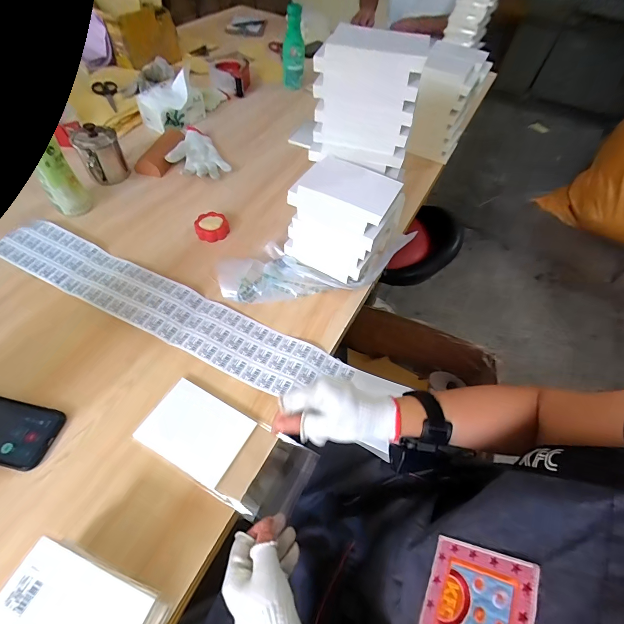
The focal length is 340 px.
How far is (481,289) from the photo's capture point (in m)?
1.742

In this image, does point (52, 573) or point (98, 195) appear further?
point (98, 195)

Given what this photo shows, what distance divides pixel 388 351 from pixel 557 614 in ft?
3.192

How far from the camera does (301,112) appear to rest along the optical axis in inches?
39.61

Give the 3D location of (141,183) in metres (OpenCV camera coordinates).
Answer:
(-0.397, -0.298, 0.786)

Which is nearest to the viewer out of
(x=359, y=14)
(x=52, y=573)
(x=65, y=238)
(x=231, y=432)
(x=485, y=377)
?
(x=52, y=573)

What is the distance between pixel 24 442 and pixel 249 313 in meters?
0.346

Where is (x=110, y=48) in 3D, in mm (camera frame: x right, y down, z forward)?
(-648, -845, 1085)

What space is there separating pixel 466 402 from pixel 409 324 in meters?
0.656

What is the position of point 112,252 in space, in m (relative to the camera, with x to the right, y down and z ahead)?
(-0.393, -0.118, 0.667)

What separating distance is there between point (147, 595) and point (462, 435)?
1.184 ft

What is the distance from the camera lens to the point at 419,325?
102.8cm

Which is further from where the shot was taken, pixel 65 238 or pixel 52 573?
pixel 65 238

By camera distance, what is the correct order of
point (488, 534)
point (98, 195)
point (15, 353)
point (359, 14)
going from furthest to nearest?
point (359, 14) → point (98, 195) → point (15, 353) → point (488, 534)

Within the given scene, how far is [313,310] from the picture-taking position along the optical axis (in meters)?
0.603

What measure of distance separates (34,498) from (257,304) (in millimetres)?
386

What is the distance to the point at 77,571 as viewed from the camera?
323mm

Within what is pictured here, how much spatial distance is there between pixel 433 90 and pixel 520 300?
133.0 cm

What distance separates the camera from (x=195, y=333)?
55.5 cm

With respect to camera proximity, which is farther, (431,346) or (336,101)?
(431,346)

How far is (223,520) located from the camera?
1.346ft

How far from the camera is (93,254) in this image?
640mm

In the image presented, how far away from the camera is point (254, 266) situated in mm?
629
